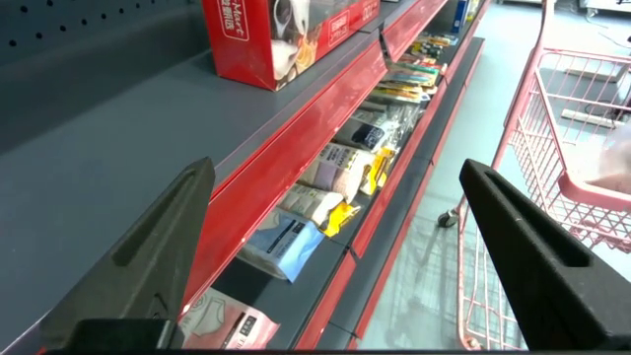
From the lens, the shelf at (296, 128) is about 24.8 cm away.
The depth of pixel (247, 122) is 24.0 cm.
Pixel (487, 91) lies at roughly 215.0 cm from the camera.
